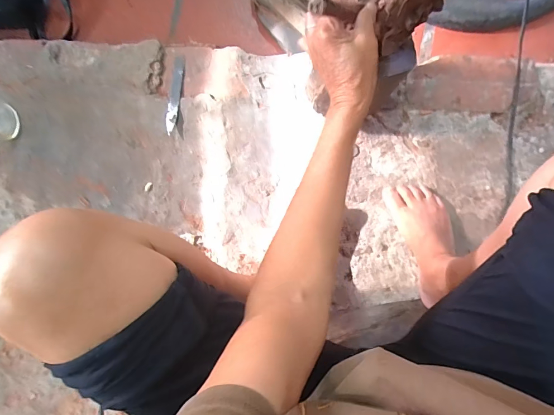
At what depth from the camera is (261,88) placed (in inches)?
23.94

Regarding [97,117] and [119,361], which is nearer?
[119,361]

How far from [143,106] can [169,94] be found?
0.173 ft

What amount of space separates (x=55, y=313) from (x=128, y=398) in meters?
0.096

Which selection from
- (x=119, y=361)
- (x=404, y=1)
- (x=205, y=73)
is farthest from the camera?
(x=205, y=73)

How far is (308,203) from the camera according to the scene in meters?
0.351

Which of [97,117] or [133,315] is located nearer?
[133,315]

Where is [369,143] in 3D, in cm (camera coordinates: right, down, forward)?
(15.9, -11.0, 59.5)

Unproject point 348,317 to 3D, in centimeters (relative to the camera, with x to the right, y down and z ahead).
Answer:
(11.9, 18.3, 57.7)

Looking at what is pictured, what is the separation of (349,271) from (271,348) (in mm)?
376

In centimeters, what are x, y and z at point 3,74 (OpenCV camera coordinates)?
(-51.3, -24.9, 65.0)

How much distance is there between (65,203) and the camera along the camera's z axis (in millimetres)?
660

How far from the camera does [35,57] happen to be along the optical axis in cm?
63.4

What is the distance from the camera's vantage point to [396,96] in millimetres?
594

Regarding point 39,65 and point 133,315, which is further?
point 39,65

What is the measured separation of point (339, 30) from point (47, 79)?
1.869 ft

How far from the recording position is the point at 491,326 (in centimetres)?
31.7

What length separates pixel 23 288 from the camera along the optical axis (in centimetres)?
23.3

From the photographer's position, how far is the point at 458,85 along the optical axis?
571 mm

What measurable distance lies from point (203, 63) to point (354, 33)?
0.347 meters

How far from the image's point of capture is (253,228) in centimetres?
63.3

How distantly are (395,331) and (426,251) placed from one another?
0.132 metres

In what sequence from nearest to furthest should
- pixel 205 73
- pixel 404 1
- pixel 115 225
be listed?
1. pixel 115 225
2. pixel 404 1
3. pixel 205 73
